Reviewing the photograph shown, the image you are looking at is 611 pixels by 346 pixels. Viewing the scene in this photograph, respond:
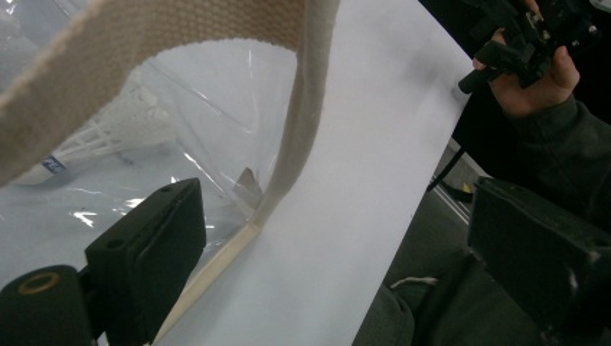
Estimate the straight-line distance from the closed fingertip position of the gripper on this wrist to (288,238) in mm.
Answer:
124

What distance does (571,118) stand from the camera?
15.99 inches

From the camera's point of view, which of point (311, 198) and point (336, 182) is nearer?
point (311, 198)

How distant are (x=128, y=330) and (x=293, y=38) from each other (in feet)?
0.238

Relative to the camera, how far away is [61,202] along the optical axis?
169 millimetres

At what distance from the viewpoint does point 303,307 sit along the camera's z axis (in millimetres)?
212

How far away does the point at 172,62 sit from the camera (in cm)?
24.4

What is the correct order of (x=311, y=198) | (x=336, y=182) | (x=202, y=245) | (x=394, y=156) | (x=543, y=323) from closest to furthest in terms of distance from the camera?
(x=543, y=323), (x=202, y=245), (x=311, y=198), (x=336, y=182), (x=394, y=156)

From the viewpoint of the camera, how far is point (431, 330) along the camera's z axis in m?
0.361

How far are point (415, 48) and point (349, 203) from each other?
1.045ft

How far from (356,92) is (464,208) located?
4.498ft

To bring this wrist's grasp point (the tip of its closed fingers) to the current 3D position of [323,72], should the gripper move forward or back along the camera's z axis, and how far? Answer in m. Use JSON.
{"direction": "back", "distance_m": 0.035}

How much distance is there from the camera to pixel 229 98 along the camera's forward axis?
10.13 inches

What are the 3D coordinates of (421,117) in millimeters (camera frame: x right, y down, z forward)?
(147, -71, 397)

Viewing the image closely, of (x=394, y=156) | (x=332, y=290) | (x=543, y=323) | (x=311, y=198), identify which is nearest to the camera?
(x=543, y=323)

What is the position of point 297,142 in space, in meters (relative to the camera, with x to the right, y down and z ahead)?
(-0.003, -0.011, 0.107)

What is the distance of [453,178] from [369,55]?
1.347m

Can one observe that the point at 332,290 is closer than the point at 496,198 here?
No

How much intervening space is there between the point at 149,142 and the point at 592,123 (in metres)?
0.536

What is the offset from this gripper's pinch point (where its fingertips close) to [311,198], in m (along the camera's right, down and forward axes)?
(-0.005, 0.013, 0.142)

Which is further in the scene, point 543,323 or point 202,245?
point 202,245

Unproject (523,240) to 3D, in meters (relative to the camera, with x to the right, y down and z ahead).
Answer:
(0.051, 0.016, 0.073)

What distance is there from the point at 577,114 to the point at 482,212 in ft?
1.498

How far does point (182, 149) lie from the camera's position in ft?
0.713

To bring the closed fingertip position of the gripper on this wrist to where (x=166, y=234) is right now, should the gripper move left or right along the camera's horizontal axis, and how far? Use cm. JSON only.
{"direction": "left", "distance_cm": 4.2}

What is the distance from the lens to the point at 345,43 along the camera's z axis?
37.9cm

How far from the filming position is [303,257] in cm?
22.8
